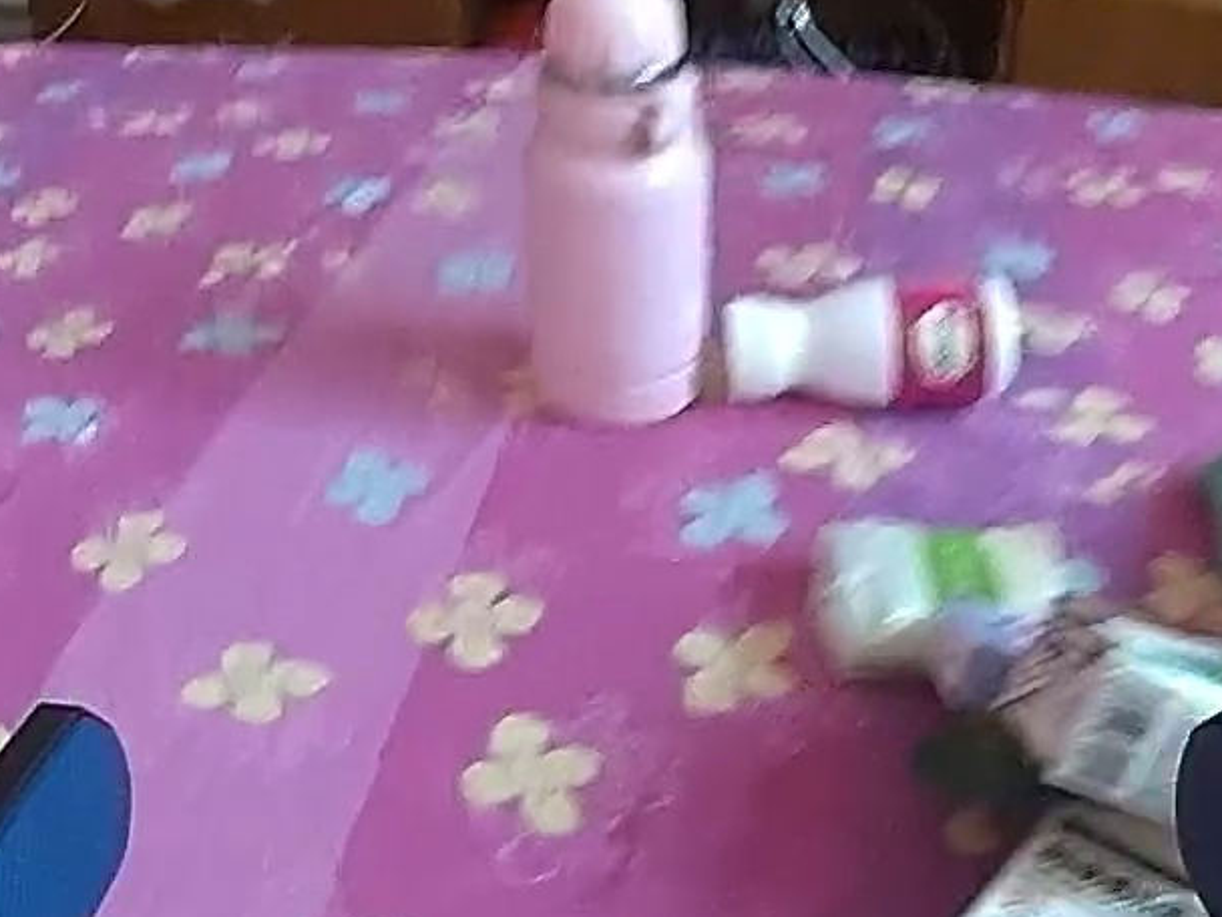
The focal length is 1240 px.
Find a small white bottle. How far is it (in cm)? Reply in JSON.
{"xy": [875, 338], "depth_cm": 45.9}
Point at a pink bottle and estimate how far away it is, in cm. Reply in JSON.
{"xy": [620, 167], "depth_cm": 41.8}
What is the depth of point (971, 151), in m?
0.717
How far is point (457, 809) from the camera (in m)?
0.315
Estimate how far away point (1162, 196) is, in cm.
67.3
